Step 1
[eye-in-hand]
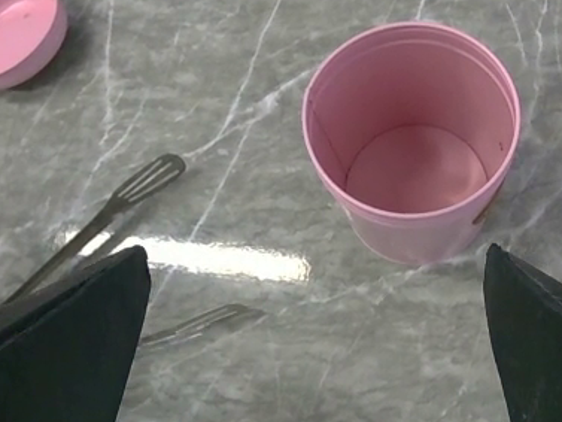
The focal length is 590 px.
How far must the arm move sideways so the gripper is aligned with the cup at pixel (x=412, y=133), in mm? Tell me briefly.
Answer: Something like 62 mm right.
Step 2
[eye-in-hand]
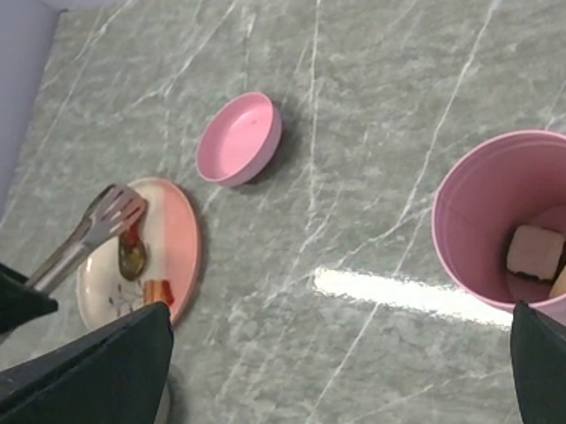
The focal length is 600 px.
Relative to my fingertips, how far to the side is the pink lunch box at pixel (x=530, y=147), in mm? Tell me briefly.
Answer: About 108 mm right.
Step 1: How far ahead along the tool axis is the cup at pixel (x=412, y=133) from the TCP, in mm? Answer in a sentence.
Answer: I'd say 232 mm.
